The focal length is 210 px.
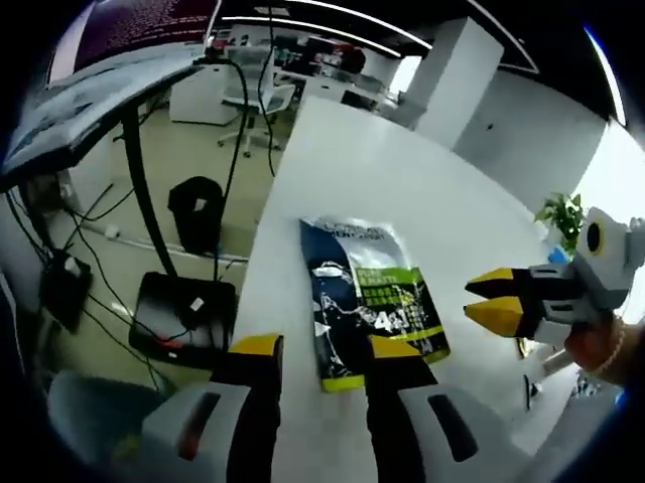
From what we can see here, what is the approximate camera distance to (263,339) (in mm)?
97

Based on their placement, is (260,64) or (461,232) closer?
(461,232)

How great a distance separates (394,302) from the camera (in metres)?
0.168

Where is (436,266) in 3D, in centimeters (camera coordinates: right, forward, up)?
(12.8, 22.3, -2.8)

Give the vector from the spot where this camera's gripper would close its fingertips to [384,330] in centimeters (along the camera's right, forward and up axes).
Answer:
(4.7, 2.4, -1.7)

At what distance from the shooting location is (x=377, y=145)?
466 millimetres

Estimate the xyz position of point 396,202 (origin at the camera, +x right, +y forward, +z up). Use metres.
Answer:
(0.100, 0.291, 0.056)

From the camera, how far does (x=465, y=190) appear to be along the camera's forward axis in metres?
0.493

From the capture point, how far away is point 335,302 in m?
0.153

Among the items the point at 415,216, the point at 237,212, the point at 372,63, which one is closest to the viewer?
the point at 415,216

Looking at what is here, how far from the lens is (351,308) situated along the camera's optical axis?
15.4 cm

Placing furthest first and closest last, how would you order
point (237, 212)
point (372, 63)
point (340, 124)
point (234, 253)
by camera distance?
point (372, 63), point (237, 212), point (234, 253), point (340, 124)

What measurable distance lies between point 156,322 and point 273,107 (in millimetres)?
1723

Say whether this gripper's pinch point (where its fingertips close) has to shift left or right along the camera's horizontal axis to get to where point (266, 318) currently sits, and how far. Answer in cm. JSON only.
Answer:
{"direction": "left", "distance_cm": 3.7}

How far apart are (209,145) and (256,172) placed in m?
0.661

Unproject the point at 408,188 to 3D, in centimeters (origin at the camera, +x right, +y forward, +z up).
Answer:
(14.2, 34.2, 9.2)

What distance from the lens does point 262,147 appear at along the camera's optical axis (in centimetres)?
193.9

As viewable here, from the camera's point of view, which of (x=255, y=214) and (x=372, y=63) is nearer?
(x=255, y=214)

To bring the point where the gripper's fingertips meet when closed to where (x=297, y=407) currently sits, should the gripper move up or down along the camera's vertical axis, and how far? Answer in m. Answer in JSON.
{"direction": "down", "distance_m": 0.048}

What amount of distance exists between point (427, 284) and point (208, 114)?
2572 millimetres

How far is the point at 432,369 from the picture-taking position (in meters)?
0.135

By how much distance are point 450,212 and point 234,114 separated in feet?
8.706

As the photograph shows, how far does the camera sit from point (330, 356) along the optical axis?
0.125 meters

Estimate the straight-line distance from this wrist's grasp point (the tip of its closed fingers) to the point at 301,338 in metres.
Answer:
0.020

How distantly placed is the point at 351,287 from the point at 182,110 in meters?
2.678

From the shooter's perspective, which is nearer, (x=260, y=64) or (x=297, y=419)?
(x=297, y=419)

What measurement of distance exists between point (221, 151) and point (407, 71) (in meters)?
4.168
